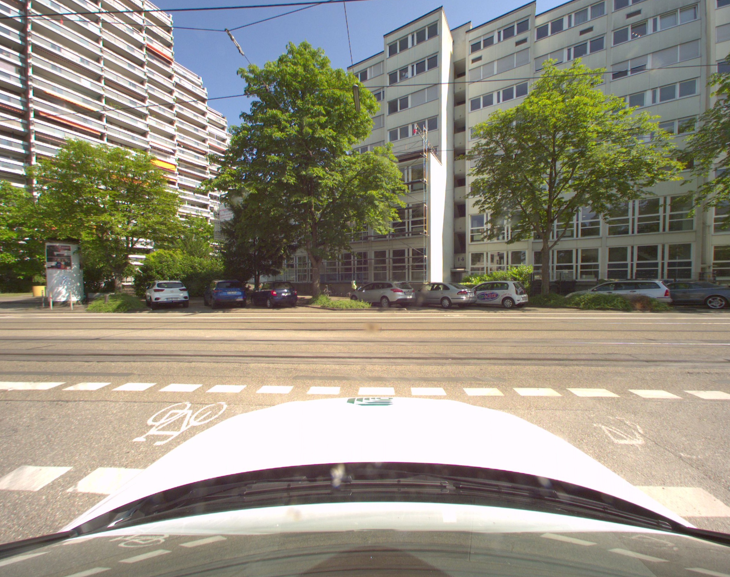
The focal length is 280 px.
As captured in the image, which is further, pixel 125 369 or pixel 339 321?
pixel 339 321

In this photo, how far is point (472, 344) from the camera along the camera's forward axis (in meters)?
6.44

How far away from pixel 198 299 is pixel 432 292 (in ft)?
59.5

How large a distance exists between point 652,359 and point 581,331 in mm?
3019

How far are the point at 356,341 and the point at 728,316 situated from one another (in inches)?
595

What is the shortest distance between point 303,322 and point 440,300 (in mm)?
8147

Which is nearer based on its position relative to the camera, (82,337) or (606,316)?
(82,337)

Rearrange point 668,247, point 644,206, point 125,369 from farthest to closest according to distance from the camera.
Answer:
point 644,206 → point 668,247 → point 125,369

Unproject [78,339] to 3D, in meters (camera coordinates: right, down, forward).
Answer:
(-7.62, 1.33, 7.55)

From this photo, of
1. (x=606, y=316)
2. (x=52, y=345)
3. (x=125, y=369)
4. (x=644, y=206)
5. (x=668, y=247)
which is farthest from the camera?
(x=644, y=206)

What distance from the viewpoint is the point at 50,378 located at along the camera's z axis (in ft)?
14.9

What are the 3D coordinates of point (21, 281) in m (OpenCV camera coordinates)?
(-40.96, -0.78, 33.94)

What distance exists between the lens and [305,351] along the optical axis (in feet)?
19.4

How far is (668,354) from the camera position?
17.8 ft

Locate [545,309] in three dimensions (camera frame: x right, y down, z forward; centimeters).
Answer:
(917, 107, 1432)

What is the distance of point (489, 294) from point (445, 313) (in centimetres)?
412

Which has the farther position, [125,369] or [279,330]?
[279,330]

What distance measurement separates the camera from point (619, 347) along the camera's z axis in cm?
609

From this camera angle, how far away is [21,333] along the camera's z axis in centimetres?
853

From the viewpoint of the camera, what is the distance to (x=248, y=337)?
753 centimetres

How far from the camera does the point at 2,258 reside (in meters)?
29.1

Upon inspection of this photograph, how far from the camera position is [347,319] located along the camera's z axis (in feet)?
36.2

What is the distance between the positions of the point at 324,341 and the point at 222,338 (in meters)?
2.70
